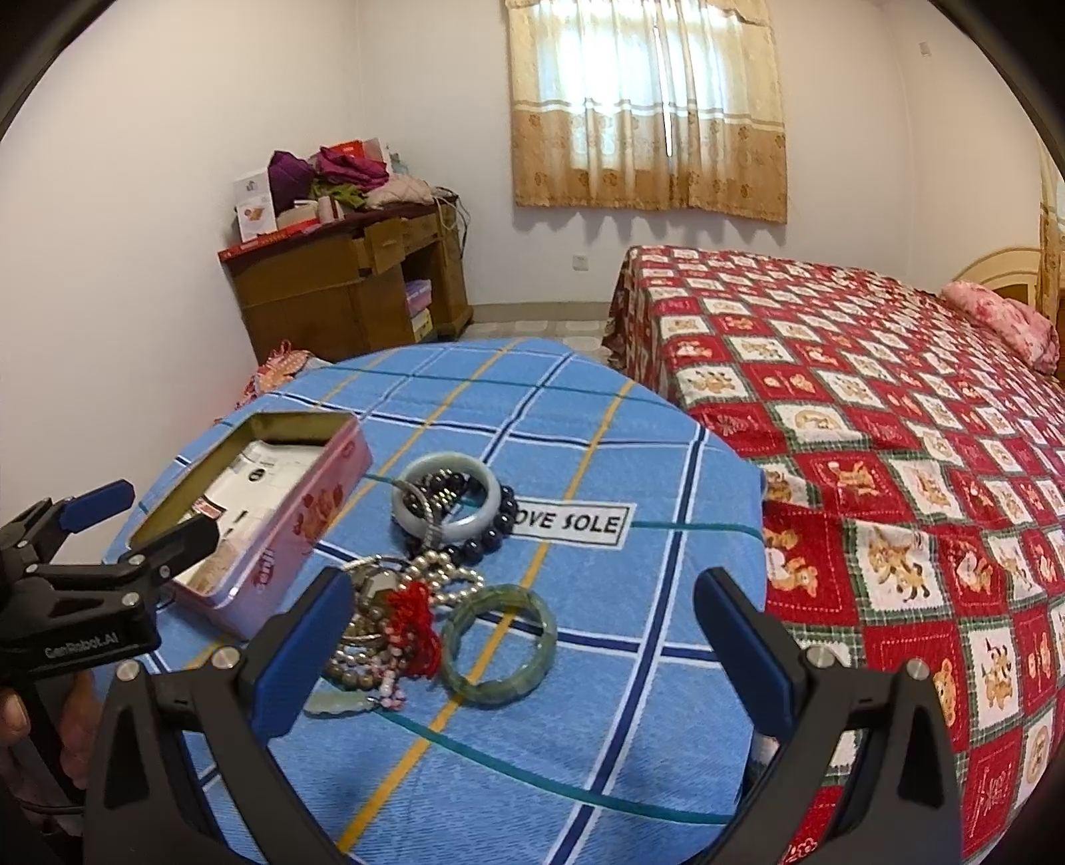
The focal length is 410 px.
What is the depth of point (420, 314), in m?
1.78
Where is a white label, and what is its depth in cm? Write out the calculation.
Pixel: (582, 523)
Edges: (515, 519), (629, 526)
Apparent span = √((629 − 515)² + (526 − 519)²) = 114 px
Physical span ≈ 7.5 cm
Distance = focal length × physical span / apparent span = 410 × 7.5 / 114 = 27.0 cm
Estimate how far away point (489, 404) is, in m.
0.38
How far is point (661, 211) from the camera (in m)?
1.80
